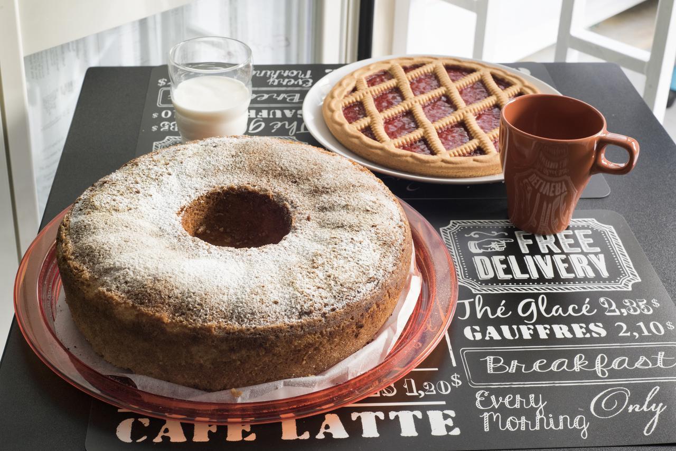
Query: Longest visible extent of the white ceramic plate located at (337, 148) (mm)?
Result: Best guess, 256 mm.
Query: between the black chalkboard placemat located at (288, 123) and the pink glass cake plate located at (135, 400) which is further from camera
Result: the black chalkboard placemat
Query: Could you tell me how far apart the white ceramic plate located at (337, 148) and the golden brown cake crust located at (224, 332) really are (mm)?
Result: I get 325 mm.
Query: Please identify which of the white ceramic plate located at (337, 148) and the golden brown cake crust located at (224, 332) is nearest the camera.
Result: The golden brown cake crust is closer to the camera.
